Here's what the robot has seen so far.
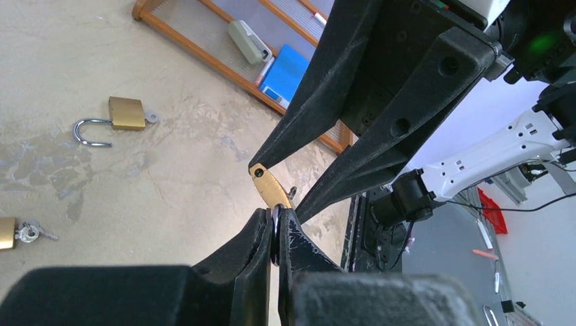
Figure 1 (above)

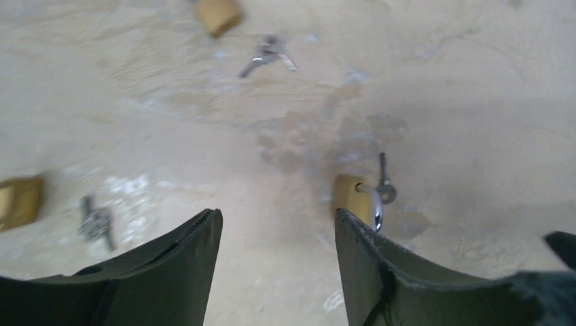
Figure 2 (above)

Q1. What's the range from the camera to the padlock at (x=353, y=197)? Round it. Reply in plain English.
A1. 0.20 m from the camera.

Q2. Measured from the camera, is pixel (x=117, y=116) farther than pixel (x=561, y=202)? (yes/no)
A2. No.

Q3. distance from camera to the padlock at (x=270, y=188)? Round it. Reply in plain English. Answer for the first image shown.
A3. The depth is 0.17 m.

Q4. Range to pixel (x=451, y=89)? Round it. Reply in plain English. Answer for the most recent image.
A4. 0.25 m.

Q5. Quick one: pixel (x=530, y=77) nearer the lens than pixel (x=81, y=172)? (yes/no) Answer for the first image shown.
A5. Yes.

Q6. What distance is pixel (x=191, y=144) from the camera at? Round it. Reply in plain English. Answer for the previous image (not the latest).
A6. Around 0.45 m.

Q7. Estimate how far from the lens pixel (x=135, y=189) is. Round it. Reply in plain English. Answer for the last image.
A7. The camera is 0.23 m from pixel (x=135, y=189).

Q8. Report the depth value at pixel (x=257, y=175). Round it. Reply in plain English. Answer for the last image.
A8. Maybe 0.24 m.

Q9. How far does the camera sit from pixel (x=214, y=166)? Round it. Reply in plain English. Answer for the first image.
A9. Maybe 0.46 m.

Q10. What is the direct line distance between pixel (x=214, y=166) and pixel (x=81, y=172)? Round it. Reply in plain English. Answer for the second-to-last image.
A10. 0.17 m or so.

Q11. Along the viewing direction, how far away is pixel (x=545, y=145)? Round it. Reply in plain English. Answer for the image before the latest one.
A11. Maybe 0.40 m.

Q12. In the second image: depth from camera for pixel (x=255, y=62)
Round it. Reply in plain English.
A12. 0.24 m or so.

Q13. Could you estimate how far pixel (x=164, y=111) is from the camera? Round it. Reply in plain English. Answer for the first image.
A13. Its depth is about 0.45 m.

